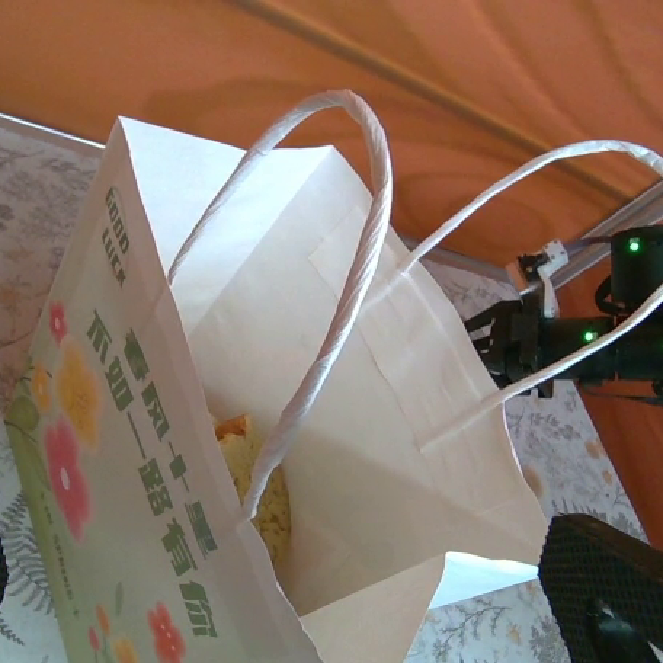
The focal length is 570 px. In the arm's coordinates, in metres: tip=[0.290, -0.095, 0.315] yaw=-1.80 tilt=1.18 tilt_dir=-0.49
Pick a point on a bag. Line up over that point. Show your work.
Bag: pixel (172, 607)
Spot straight below the gripper: below the picture
Error right in the picture: about 0.038 m
Error up in the picture: about 0.020 m
Picture right, in the arm's axes = (cos(yaw), sin(yaw)) = (cos(-1.80), sin(-1.80)) = (-0.227, -0.974)
Picture up, in the arm's axes = (-sin(yaw), cos(yaw)) = (0.974, -0.227)
Move = error right * picture right + error up * picture up = 0.038 * (-0.227, -0.974) + 0.020 * (0.974, -0.227) = (0.011, -0.042) m
New position = tip + move = (0.290, -0.095) + (0.011, -0.042) = (0.301, -0.137) m
Distance to move = sqrt(0.011^2 + (-0.042)^2) = 0.043 m
Already lined up (within 0.02 m)? 0.043 >= 0.02, so no
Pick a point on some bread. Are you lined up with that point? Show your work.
Bread: pixel (237, 439)
Spot straight below the gripper: below the picture
Error right in the picture: about 0.079 m
Error up in the picture: about 0.116 m
Picture right, in the arm's axes = (cos(yaw), sin(yaw)) = (cos(-1.80), sin(-1.80)) = (-0.227, -0.974)
Picture up, in the arm's axes = (-sin(yaw), cos(yaw)) = (0.974, -0.227)
Move = error right * picture right + error up * picture up = 0.079 * (-0.227, -0.974) + 0.116 * (0.974, -0.227) = (0.095, -0.103) m
New position = tip + move = (0.290, -0.095) + (0.095, -0.103) = (0.385, -0.198) m
Distance to move = sqrt(0.095^2 + (-0.103)^2) = 0.140 m
Lined up (within 0.02 m)? 0.140 >= 0.02, so no
